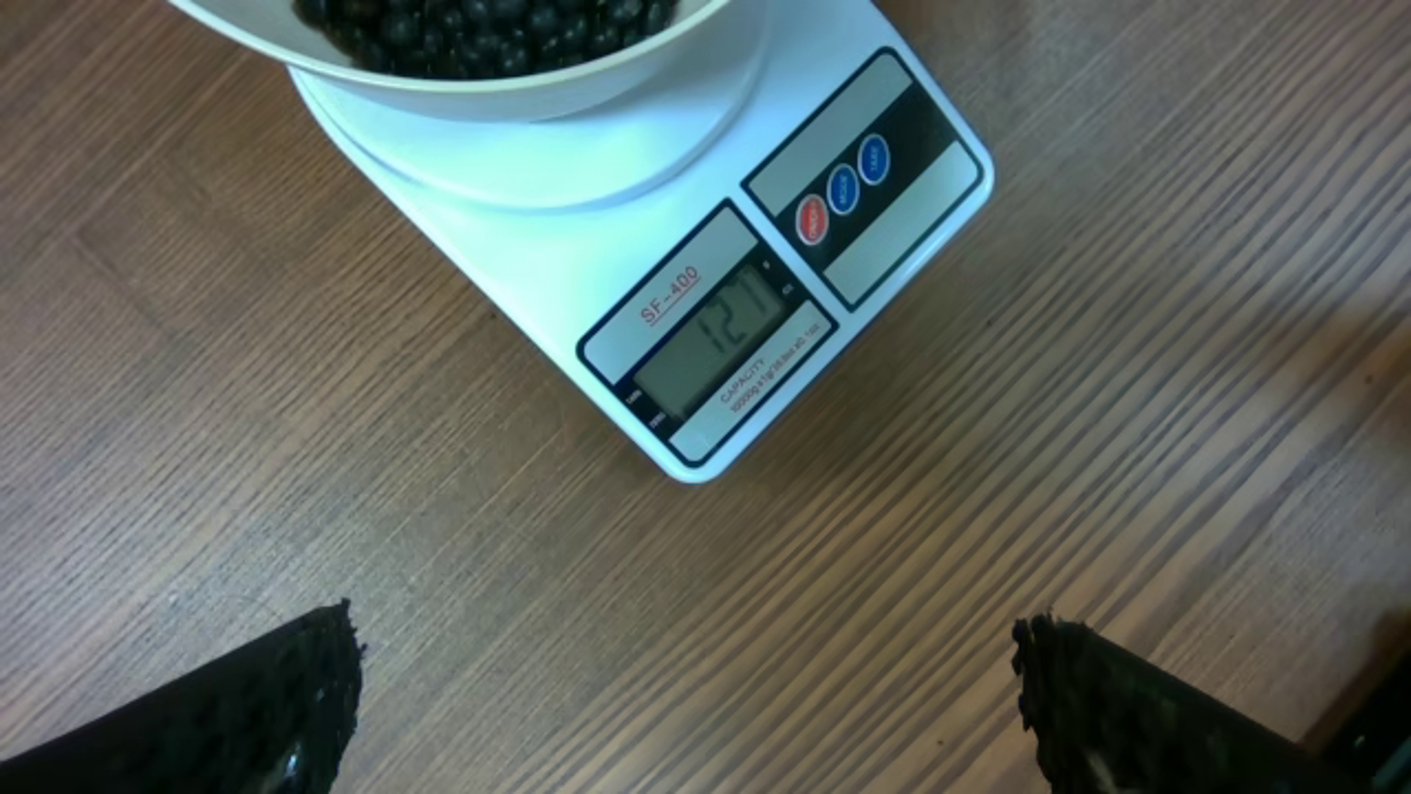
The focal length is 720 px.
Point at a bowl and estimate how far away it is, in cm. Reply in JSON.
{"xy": [552, 95], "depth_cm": 14.4}
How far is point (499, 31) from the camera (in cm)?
18.4
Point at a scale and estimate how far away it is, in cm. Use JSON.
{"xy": [693, 228], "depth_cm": 22.1}
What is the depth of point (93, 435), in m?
0.221
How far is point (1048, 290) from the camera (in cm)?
26.3
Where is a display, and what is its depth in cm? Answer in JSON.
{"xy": [737, 318], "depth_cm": 22.7}
